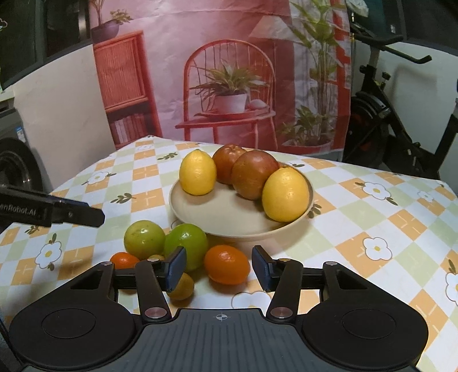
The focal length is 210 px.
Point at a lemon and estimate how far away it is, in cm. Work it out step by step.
Pixel: (285, 191)
Opposite edges: (275, 220), (296, 170)
Span in the image = sqrt((296 - 275)^2 + (220 - 170)^2) = 54 px
True span ≈ 6.4 cm
Depth = focal length * true span / span in the image = 210 * 6.4 / 54 = 24.9 cm
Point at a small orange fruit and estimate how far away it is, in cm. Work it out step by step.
Pixel: (226, 265)
Opposite edges: (204, 257), (249, 272)
Span in the image = sqrt((249 - 204)^2 + (272 - 257)^2) = 47 px
True span ≈ 4.4 cm
Depth = focal length * true span / span in the image = 210 * 4.4 / 47 = 19.7 cm
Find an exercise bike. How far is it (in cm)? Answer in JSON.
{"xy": [369, 144], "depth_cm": 101.4}
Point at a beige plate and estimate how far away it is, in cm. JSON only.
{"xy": [223, 213], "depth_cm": 28.5}
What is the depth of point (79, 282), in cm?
6.7
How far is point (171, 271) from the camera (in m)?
0.10
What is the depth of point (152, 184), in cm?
38.2
